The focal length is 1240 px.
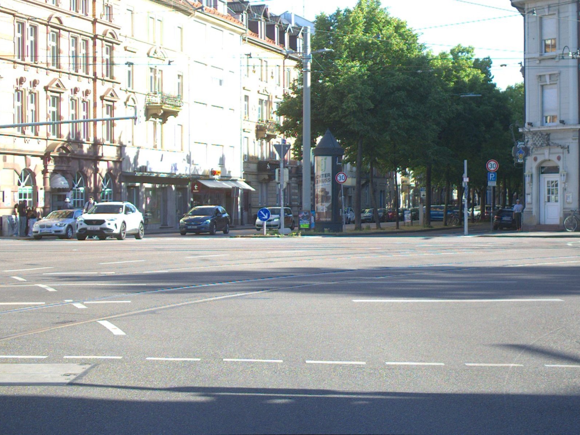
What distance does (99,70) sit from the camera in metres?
73.1

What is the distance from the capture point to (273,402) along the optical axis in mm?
8887

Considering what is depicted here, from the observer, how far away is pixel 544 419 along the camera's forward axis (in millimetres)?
8391

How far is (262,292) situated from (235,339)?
5.76 meters

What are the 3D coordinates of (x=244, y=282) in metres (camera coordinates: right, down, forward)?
(-0.75, 1.06, 20.53)

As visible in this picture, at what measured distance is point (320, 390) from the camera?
30.8 feet

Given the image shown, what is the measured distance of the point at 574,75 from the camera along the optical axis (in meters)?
57.8

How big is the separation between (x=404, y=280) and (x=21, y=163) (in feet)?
151

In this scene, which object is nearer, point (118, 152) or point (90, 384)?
point (90, 384)

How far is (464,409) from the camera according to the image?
8.73 m

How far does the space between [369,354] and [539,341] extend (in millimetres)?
2214

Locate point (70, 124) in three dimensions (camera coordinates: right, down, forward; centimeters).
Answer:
(-1227, -517, 6968)

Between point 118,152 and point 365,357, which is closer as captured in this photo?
point 365,357

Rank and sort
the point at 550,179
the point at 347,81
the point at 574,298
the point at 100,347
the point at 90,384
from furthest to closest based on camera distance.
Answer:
the point at 347,81 → the point at 550,179 → the point at 574,298 → the point at 100,347 → the point at 90,384

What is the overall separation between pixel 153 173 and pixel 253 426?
70045mm

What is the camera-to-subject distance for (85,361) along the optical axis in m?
10.7

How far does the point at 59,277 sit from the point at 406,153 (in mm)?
59225

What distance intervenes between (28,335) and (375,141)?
61.5 m

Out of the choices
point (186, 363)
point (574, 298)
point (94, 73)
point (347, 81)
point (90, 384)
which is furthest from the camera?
point (94, 73)

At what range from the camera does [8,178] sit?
63.0 meters

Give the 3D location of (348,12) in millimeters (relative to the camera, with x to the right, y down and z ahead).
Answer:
(3352, -11559, 70510)

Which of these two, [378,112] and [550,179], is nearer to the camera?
[550,179]

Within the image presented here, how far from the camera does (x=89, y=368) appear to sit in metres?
10.3
